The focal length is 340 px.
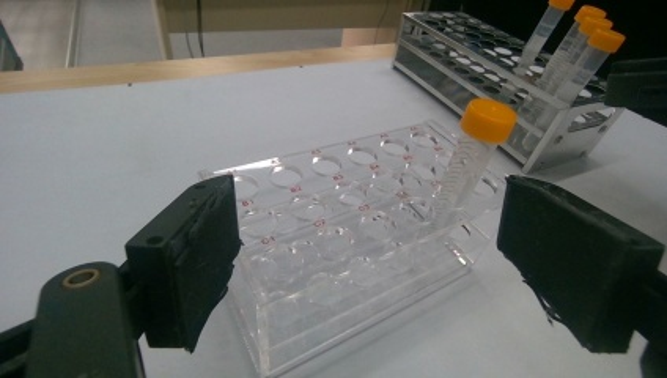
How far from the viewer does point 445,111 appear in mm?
402

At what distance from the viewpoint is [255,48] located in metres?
2.25

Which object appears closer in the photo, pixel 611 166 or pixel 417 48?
pixel 611 166

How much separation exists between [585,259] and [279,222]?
0.368ft

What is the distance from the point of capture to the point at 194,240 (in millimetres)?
70

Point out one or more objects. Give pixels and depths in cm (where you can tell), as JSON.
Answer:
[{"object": "clear plastic rack", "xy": [345, 237]}, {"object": "metal rack", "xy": [480, 71], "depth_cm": 36.6}]

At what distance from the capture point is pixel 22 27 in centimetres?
206.5

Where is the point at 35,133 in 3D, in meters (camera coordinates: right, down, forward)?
(-0.249, -0.047, 0.283)

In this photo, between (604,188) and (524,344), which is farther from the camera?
(604,188)

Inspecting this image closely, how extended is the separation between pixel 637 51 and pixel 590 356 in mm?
1064

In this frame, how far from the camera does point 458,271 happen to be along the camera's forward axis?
0.759 feet

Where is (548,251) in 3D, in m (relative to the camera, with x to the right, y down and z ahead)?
(0.052, 0.015, 0.083)

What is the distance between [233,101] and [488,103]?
0.28 m

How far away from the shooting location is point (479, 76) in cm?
36.5

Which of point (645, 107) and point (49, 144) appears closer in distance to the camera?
point (645, 107)

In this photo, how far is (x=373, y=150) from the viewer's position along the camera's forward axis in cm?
20.2

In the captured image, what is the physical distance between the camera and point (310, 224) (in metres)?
0.15

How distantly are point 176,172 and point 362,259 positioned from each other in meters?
0.19
